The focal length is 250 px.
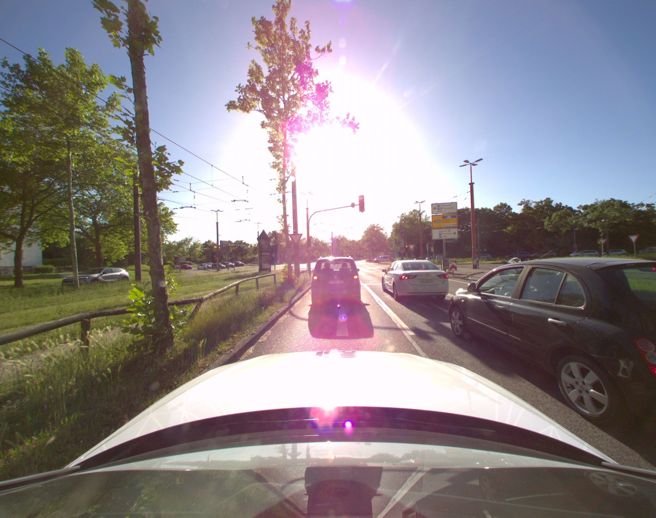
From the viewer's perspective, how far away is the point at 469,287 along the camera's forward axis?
423 centimetres

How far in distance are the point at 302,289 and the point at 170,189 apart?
25.5 feet

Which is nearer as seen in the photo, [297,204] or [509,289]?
[509,289]

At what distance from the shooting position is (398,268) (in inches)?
358

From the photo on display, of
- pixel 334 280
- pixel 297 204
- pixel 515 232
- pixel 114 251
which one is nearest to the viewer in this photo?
pixel 334 280

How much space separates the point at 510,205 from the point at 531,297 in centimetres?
7721

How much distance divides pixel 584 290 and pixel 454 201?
21.8 meters

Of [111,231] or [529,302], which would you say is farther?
[111,231]

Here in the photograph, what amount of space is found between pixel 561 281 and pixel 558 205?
7665 centimetres

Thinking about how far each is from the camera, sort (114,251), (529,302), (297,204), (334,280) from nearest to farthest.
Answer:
(529,302) < (334,280) < (297,204) < (114,251)

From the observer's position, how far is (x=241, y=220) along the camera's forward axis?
2241 centimetres

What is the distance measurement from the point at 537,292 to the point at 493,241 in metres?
67.9

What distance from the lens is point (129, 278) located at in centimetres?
1722

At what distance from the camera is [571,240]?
5612 centimetres

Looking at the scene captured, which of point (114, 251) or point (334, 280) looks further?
point (114, 251)

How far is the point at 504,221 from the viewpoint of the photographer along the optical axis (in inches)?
2353

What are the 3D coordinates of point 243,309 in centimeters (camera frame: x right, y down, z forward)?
(-237, 136, 655)

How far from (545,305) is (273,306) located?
244 inches

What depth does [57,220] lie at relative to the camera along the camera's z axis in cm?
2423

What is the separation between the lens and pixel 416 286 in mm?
8131

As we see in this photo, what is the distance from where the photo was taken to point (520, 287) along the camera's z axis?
3322 millimetres

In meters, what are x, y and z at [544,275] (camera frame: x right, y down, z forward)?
(2.80, 0.24, 3.24)

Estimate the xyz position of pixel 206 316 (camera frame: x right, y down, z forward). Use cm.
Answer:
(-252, 116, 489)
